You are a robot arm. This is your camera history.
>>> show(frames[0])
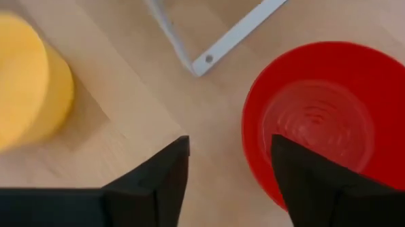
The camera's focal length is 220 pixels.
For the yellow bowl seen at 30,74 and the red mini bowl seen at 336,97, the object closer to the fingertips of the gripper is the red mini bowl.
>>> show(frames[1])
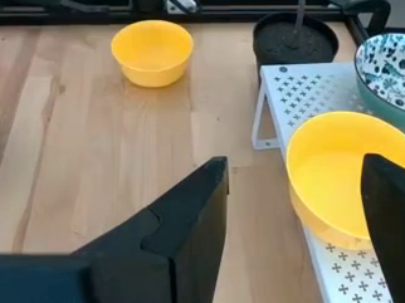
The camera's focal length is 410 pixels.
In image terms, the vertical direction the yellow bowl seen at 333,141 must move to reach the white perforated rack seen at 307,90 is up.
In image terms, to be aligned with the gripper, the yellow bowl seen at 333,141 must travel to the left.
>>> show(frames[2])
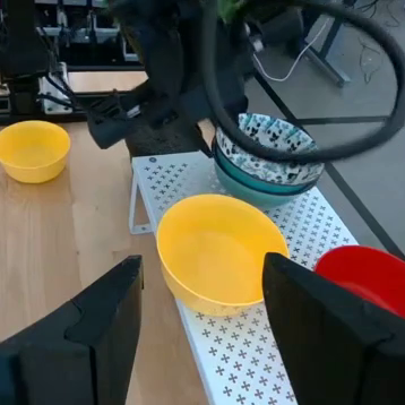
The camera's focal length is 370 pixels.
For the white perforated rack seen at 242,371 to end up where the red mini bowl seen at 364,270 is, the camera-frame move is 130 millimeters to the right, 71 millimeters up and 56 millimeters forward.
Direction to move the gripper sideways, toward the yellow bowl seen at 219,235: right.
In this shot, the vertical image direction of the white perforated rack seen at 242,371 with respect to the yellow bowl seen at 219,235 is down.
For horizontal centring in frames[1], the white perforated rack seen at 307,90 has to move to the left.
